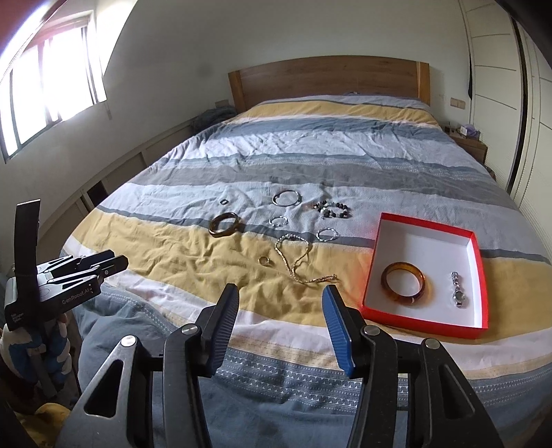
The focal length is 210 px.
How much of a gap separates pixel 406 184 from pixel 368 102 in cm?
116.6

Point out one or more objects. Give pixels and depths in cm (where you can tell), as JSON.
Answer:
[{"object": "bed", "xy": [345, 144], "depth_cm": 78.3}, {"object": "gold chain necklace", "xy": [292, 273]}, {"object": "brown bangle", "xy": [224, 224]}, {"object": "beaded bracelet", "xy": [332, 210]}, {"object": "red box", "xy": [480, 276]}]

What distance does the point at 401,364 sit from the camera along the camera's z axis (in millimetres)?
64

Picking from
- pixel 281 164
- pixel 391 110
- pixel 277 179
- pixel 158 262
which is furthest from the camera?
pixel 391 110

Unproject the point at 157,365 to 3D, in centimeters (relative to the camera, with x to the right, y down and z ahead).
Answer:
(-4.9, 5.2, 6.3)

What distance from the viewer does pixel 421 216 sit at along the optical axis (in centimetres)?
39.0

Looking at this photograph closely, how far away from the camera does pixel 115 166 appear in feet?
4.002

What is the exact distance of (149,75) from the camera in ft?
3.939

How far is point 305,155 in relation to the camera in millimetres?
735

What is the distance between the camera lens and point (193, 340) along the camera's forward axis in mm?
73

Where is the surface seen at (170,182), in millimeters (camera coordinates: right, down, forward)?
(-440, -210, 748)

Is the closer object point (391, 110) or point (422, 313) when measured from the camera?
point (422, 313)

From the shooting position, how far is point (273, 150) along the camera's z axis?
0.834 m

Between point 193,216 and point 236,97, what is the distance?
6.063 feet

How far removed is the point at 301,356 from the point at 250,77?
2.188 m

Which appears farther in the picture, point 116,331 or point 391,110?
point 391,110

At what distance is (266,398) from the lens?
8.02 inches

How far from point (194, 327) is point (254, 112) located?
1720 mm
